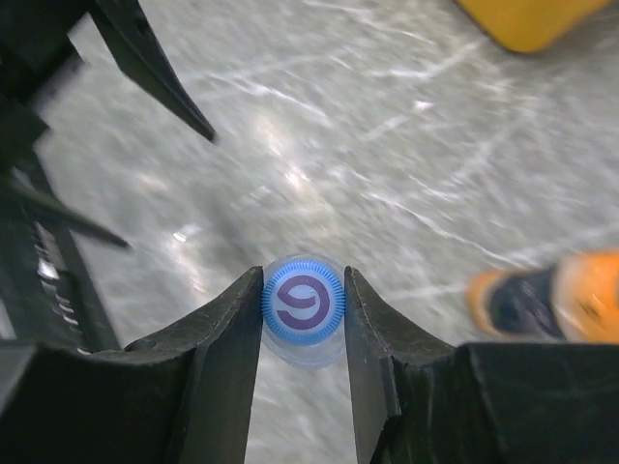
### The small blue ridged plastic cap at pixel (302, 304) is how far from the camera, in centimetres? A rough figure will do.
Somewhere near 14cm.

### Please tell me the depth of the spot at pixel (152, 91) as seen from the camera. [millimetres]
I'd say 230mm.

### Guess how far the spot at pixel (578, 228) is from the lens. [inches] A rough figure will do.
Its depth is about 16in.

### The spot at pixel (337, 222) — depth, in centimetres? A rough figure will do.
Roughly 42cm.

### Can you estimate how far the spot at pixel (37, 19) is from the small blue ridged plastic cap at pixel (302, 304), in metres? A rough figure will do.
Somewhere around 0.17m.

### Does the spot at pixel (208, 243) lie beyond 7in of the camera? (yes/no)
yes

